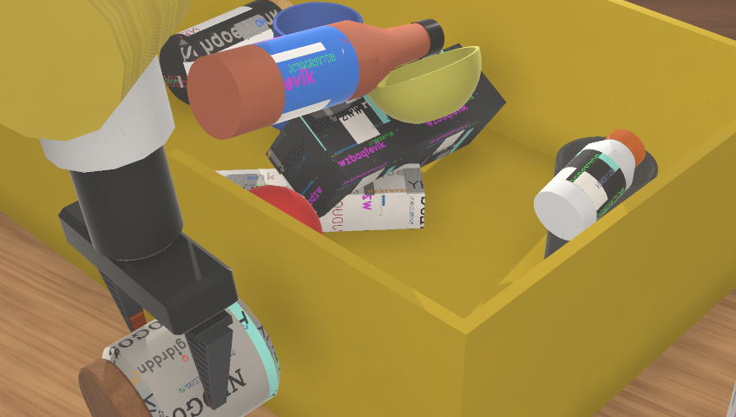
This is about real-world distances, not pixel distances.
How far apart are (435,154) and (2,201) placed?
371 mm

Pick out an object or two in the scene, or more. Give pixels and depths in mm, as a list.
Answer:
- box [370, 143]: 931 mm

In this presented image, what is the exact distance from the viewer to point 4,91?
0.531 m

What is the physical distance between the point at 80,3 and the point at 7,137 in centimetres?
45.6

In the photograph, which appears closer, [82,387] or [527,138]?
[82,387]

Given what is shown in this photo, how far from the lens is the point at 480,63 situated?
0.921 metres

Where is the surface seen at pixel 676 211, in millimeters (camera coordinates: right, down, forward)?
(201, 2, 763)

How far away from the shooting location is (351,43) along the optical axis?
34.33 inches

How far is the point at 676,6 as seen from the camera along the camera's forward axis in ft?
5.068

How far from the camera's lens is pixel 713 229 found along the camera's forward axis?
0.829 meters

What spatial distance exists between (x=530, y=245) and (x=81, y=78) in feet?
1.693

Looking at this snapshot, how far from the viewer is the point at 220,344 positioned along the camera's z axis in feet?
2.007

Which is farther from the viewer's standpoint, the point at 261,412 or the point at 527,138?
the point at 527,138

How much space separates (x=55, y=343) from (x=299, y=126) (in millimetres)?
247

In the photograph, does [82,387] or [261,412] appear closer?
[82,387]

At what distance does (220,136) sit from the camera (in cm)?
82.6

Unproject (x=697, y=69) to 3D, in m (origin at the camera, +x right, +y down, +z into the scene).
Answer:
(0.257, -0.108, 0.915)

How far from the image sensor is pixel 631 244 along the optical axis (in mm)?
730
